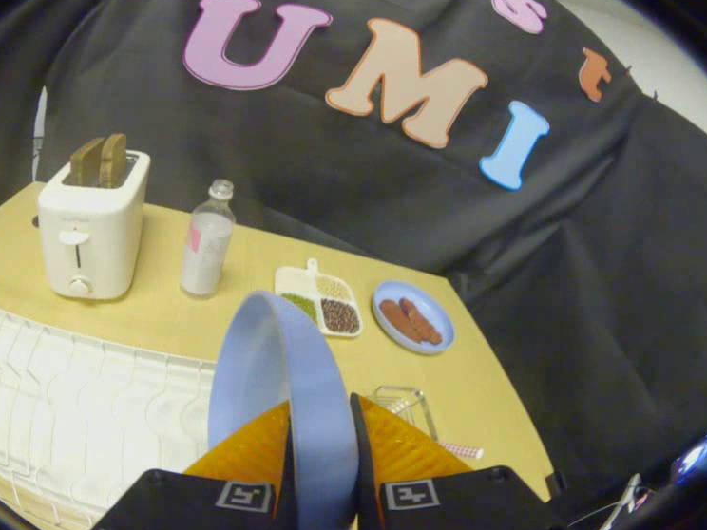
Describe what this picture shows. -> A gripper with orange fingers holds a light blue dish above a yellow table with a white toaster holding bread, a bottle, a divided tray of beans or grains, a plate of brown food and a white wire rack, in front of a black backdrop with colourful letters.
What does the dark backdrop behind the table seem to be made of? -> It seems to be made of black fabric.
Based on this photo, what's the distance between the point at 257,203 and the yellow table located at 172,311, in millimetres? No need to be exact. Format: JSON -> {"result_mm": 461}
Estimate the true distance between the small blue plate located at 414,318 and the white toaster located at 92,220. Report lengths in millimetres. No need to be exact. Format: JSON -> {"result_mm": 585}
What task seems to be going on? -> The gripper seems to be moving a light blue dish to or from the white wire rack.
